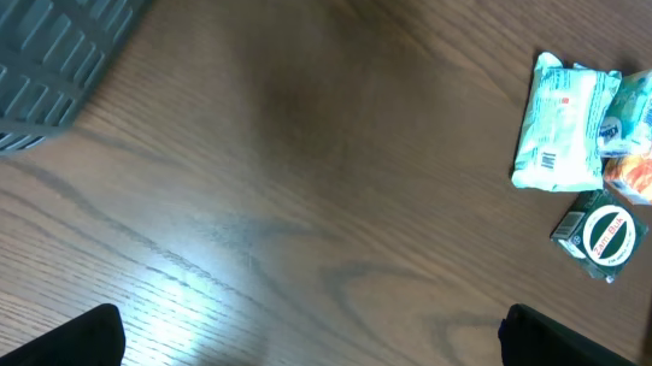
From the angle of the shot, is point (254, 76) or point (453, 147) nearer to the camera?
point (254, 76)

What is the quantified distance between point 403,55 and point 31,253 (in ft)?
1.15

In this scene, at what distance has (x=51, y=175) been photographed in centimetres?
29.8

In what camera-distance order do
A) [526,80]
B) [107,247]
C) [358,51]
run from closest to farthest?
1. [107,247]
2. [358,51]
3. [526,80]

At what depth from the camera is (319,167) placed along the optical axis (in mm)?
340

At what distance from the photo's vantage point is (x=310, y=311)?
33.8cm

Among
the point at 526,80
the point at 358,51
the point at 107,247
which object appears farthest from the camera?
the point at 526,80

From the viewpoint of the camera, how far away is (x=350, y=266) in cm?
34.5

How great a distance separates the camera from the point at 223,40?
32.4 centimetres

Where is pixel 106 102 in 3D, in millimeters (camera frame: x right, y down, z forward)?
(-176, -64, 306)

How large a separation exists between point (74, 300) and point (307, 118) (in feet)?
0.79

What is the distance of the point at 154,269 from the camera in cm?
31.3

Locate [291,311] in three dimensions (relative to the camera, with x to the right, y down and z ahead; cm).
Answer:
(-3.0, 11.1, 33.5)

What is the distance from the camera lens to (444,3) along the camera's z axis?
362mm

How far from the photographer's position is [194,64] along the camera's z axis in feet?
1.05

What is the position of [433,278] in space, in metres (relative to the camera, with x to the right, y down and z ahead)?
(0.098, 0.088, 0.360)

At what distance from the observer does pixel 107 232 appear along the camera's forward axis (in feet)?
1.01

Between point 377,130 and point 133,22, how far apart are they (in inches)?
8.56

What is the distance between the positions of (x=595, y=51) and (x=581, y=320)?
26.5 cm

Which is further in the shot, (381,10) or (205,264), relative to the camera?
(381,10)

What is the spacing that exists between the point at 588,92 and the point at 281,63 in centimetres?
26.8

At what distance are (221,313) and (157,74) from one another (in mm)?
205

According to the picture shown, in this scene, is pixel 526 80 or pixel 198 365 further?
pixel 526 80
